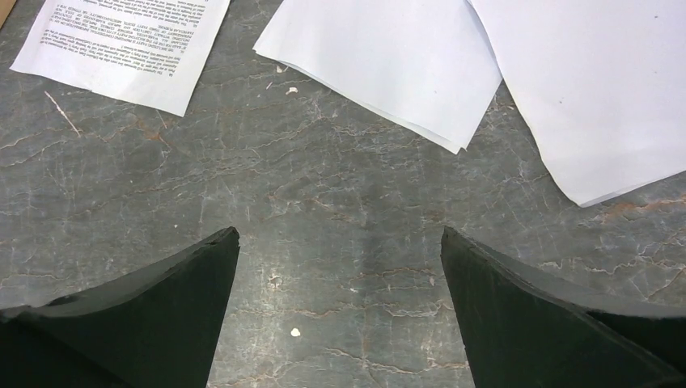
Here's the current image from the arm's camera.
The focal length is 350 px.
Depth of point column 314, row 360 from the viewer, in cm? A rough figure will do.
About 26 centimetres
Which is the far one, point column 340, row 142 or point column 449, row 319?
Point column 340, row 142
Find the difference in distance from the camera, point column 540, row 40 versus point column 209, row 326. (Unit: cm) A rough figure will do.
About 17 centimetres
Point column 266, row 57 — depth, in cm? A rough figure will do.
About 32 centimetres
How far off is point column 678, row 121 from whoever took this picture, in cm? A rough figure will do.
About 26 centimetres
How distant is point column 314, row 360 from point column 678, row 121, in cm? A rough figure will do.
About 33 centimetres
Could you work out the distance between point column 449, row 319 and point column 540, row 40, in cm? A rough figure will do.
About 24 centimetres
